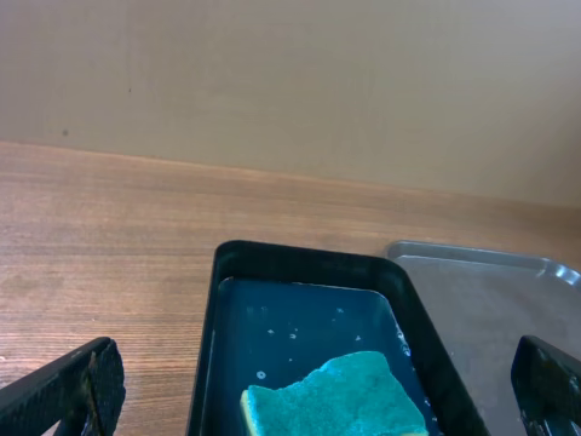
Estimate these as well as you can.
Prompt: what depth is pixel (78,336) at
Response: 299 mm

Prompt: Identify whichever of pixel (111,241) and pixel (355,62) lies farther from the camera.
Response: Pixel (355,62)

Prompt: Which is the more distant of pixel (479,191) and pixel (356,86)?
Response: Pixel (479,191)

Prompt: What distance separates pixel (312,86) from the camera?
Response: 573 mm

Prompt: Estimate the camera's range to pixel (32,265).
Response: 354 mm

